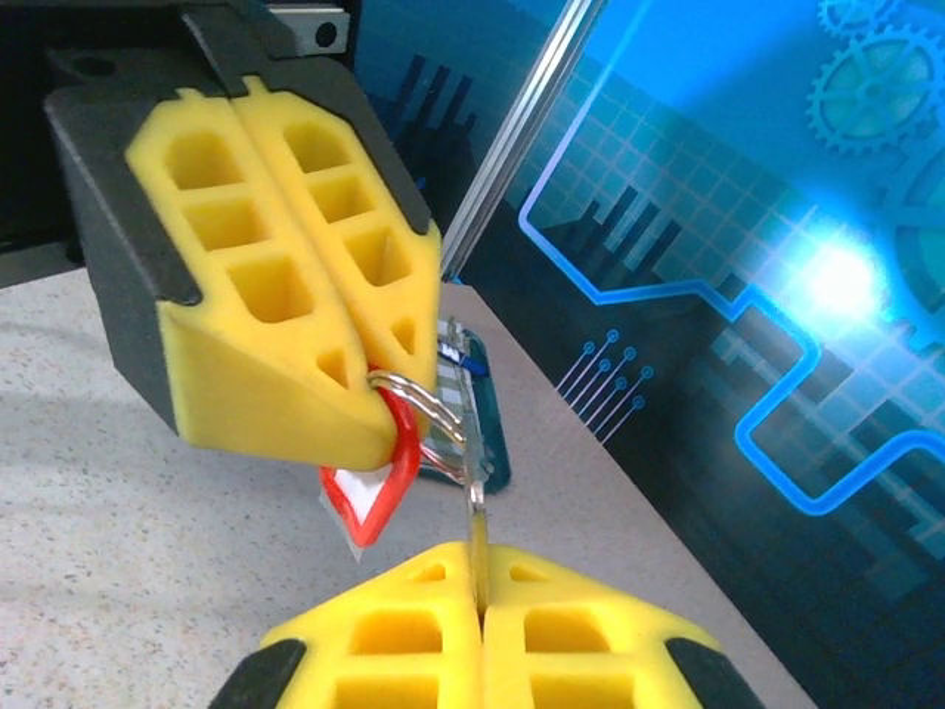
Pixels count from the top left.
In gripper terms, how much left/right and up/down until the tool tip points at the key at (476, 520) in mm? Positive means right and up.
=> -1, +16
